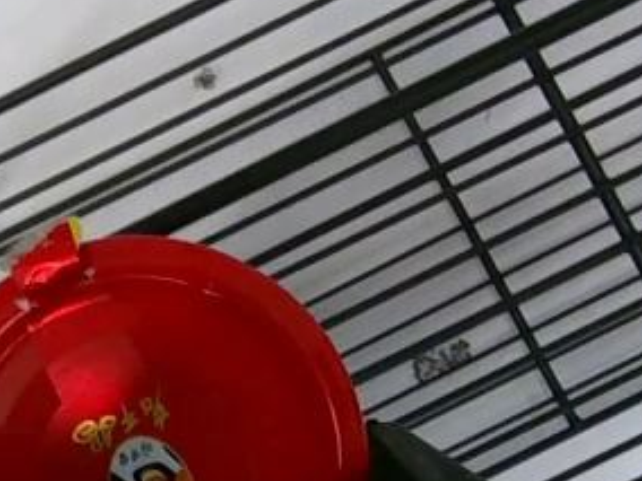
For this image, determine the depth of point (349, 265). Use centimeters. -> Somewhere near 40.8 centimeters.
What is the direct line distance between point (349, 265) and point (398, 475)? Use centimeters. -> Somewhere around 28.3 centimeters.
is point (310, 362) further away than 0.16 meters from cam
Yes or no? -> no
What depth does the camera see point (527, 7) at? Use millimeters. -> The depth is 442 millimeters.
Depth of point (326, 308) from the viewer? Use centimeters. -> 40.3 centimeters.
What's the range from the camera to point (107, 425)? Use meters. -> Its depth is about 0.119 meters.
